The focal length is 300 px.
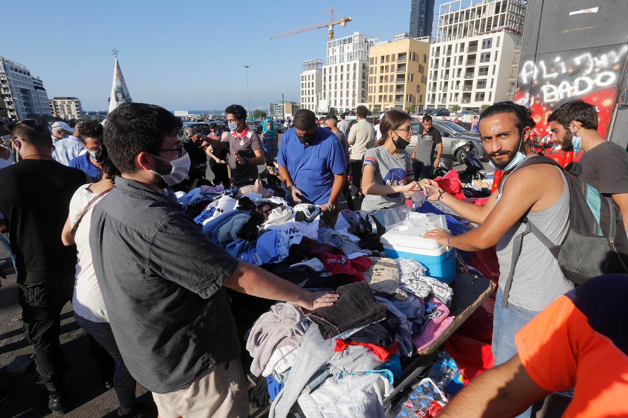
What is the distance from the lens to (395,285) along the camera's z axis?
1925 millimetres

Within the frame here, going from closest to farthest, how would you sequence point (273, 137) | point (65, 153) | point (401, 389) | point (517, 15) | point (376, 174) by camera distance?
point (401, 389), point (376, 174), point (65, 153), point (273, 137), point (517, 15)

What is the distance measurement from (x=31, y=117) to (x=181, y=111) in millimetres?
78238

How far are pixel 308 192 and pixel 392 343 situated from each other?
252 centimetres

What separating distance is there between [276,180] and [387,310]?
4.95 metres

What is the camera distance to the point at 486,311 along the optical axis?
2762mm

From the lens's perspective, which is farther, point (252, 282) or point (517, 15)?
point (517, 15)

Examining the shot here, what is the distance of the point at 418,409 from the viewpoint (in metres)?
1.80

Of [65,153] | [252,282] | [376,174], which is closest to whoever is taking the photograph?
[252,282]

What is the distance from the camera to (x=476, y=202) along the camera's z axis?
425cm

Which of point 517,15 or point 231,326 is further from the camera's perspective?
point 517,15

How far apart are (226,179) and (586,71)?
22.7 ft

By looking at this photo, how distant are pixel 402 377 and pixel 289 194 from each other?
99.5 inches

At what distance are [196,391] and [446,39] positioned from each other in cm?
9406

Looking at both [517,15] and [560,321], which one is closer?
[560,321]

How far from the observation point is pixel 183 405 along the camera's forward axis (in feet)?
5.00

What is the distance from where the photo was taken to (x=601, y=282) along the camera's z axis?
0.94 metres

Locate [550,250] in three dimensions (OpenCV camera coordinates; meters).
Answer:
(1.24, 0.22, 1.59)

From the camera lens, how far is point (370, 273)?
2.05m

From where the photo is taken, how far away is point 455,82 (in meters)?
66.1

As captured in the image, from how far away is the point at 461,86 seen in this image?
212ft

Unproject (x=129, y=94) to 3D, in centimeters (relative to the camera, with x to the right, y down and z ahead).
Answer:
(-466, -288, 764)

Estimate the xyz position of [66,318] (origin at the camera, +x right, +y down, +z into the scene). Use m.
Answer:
(-2.94, 1.30, 3.59)
